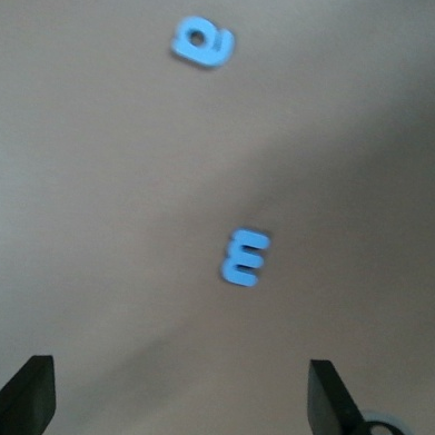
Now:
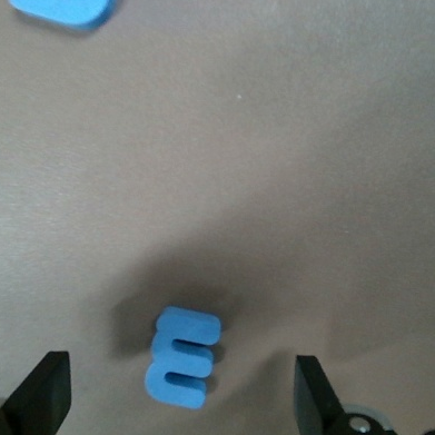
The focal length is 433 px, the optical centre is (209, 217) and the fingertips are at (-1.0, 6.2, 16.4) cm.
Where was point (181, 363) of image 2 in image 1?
[245, 259]
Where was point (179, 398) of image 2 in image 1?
[241, 280]
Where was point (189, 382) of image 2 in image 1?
[248, 270]
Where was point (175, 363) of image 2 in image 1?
[241, 259]
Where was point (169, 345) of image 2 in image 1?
[238, 248]
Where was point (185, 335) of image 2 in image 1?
[249, 243]
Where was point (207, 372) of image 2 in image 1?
[260, 264]
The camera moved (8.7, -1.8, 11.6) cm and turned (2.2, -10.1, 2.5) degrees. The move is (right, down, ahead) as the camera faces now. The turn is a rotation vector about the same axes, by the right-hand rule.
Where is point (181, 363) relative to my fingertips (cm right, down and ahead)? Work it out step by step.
Match in image 1: (245, 259)
Lens distortion: small
With the camera's turn undone = (245, 259) rotated by (-2.2, 10.1, -2.5) degrees = (326, 274)
Disparity in x = 326 - 181 = 145 px
Pixels from centre = 326 - 209 = 117 px
Depth = (focal length · move right - pixels from centre · move ahead) / disparity = (433 · 8.7 - 117 · 11.6) / 145 = (3767.1 - 1357.2) / 145 = 2409.9 / 145 = 16.6 cm
Right of the camera = (x - centre x) · depth / focal length = (181 - 209) · 16.6 / 433 = -1.1 cm
Down from the camera = (y - centre y) · depth / focal length = (363 - 217) · 16.6 / 433 = 5.6 cm
Offset = (right, down, depth) - fingertips = (-1.1, 5.6, 16.6) - (-1.0, 6.2, 16.4) = (-0.1, -0.6, 0.2) cm
Between the fingers? yes
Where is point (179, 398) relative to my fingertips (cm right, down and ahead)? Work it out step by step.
Match in image 1: (241, 280)
Lens distortion: small
With the camera's turn undone = (241, 280) rotated by (-2.2, 10.1, -2.5) degrees = (323, 296)
Disparity in x = 323 - 179 = 144 px
Pixels from centre = 323 - 209 = 114 px
Depth = (focal length · move right - pixels from centre · move ahead) / disparity = (433 · 8.7 - 114 · 11.6) / 144 = (3767.1 - 1322.4) / 144 = 2444.7 / 144 = 17.0 cm
Right of the camera = (x - centre x) · depth / focal length = (179 - 209) · 17.0 / 433 = -1.2 cm
Down from the camera = (y - centre y) · depth / focal length = (398 - 217) · 17.0 / 433 = 7.1 cm
Offset = (right, down, depth) - fingertips = (-1.2, 7.1, 17.0) - (-1.0, 6.2, 16.4) = (-0.2, 0.9, 0.6) cm
Between the fingers? maybe
